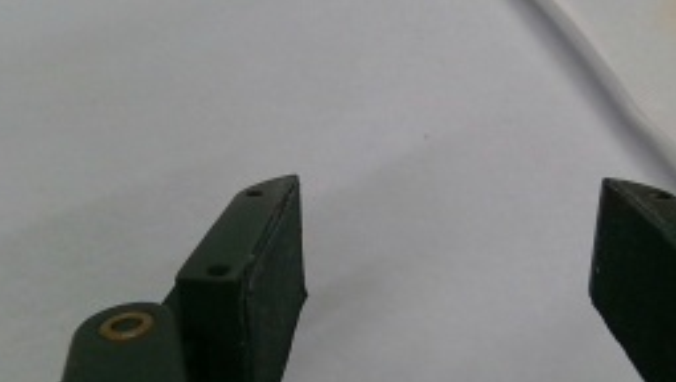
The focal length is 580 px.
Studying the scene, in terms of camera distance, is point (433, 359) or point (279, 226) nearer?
point (279, 226)

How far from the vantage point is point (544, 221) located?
0.541 ft

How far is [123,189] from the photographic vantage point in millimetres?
151

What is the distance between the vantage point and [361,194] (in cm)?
16.0

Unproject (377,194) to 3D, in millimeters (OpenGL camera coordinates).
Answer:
(11, -1, -161)

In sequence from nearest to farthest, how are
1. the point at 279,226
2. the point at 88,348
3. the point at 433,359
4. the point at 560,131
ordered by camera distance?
the point at 88,348, the point at 279,226, the point at 433,359, the point at 560,131

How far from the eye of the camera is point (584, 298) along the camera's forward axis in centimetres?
15.7

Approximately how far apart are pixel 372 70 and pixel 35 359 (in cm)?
11.6

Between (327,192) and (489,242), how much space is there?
0.156ft

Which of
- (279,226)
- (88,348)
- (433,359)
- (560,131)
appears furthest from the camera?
(560,131)

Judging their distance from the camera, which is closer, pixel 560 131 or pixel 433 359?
pixel 433 359

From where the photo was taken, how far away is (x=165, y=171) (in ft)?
0.506

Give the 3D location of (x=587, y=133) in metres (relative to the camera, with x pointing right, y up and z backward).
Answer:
(0.081, 0.019, -0.180)

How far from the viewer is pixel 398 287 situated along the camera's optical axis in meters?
0.151

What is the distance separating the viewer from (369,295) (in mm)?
149

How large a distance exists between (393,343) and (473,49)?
9.9cm

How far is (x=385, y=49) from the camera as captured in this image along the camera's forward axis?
0.593 feet

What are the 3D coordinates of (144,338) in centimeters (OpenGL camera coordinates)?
(-2.2, -1.7, -6.8)

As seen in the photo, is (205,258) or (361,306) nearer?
(205,258)

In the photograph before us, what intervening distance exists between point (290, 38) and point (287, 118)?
27 millimetres

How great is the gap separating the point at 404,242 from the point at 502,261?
2.9 centimetres

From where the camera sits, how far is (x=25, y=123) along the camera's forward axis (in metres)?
0.154

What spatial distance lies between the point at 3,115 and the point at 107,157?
2.7cm
